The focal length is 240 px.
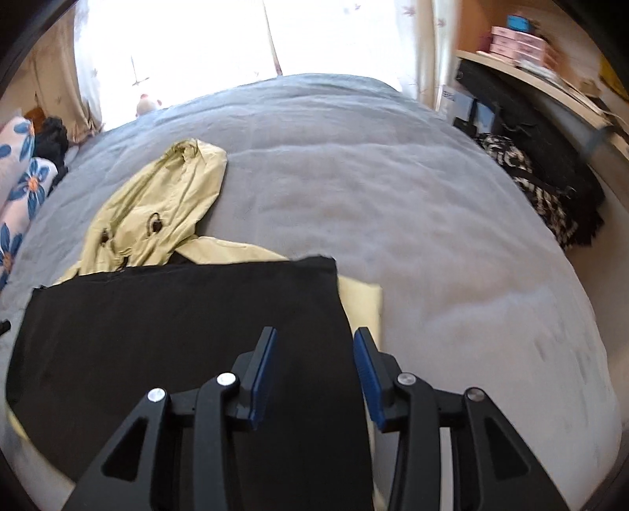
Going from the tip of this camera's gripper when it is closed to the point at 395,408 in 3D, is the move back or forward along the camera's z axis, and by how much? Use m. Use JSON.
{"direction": "back", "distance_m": 0.064}

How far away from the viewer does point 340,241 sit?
268 millimetres

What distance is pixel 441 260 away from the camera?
24.9 centimetres

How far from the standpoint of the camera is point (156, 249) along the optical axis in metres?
0.257

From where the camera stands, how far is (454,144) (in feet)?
1.388

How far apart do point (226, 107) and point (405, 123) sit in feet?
1.742

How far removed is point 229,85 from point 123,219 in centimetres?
99.6

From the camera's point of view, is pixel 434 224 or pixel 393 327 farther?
pixel 434 224

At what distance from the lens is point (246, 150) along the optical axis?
40.5cm

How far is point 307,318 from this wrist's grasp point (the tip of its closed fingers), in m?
0.065

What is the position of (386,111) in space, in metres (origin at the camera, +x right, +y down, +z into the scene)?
(0.183, -0.409, 0.506)

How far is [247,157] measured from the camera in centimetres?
38.9

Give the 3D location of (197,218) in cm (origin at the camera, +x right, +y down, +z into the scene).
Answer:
(-15.4, -6.6, 28.1)

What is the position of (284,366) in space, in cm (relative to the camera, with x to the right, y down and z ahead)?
(-2.3, 7.3, 17.0)

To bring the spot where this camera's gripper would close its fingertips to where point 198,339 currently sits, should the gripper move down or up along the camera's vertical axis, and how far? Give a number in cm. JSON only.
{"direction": "down", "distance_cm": 2.5}

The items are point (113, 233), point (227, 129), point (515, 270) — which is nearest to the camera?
point (515, 270)

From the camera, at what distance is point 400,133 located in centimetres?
44.2

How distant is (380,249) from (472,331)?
0.134 meters

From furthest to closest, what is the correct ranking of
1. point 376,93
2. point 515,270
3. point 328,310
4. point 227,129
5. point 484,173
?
point 376,93
point 227,129
point 484,173
point 515,270
point 328,310

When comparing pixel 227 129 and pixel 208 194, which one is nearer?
pixel 208 194

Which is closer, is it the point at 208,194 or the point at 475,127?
the point at 208,194

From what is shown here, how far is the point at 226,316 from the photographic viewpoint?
200 mm

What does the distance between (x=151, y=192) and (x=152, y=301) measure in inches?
9.13

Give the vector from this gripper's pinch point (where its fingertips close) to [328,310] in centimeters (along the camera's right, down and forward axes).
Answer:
(1.0, -0.3, 6.8)

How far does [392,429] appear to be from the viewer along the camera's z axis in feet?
0.203

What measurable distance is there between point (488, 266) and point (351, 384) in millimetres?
219

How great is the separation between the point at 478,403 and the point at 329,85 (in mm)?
922
